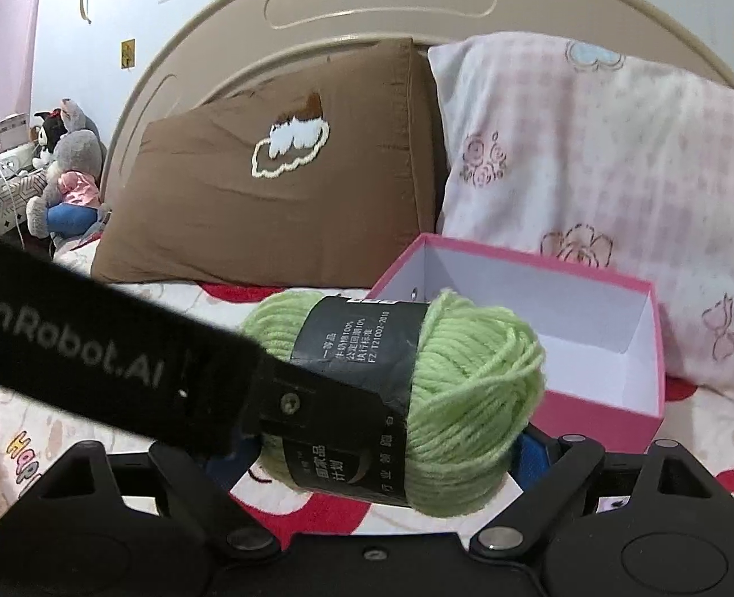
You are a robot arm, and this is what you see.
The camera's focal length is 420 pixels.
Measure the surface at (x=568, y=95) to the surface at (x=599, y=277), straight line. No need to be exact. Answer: 218 mm
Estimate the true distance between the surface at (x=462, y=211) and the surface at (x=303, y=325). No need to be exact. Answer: 458 mm
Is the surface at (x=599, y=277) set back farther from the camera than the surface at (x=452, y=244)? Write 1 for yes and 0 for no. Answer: 0
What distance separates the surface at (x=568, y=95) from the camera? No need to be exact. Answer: 419 mm
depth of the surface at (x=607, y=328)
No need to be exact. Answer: 444 mm
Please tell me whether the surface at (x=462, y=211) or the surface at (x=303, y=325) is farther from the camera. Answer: the surface at (x=462, y=211)
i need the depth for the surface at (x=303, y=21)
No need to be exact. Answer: 601 mm
